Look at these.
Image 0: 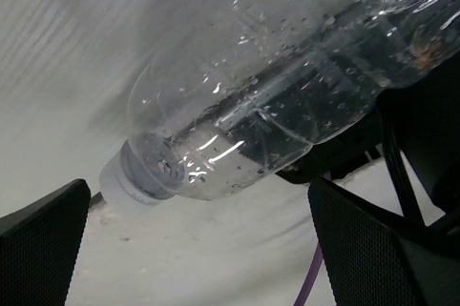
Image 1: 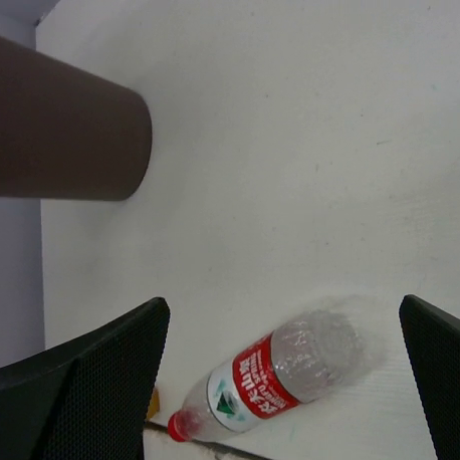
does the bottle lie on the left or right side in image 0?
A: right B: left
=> A
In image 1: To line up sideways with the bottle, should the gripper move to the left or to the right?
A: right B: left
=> A
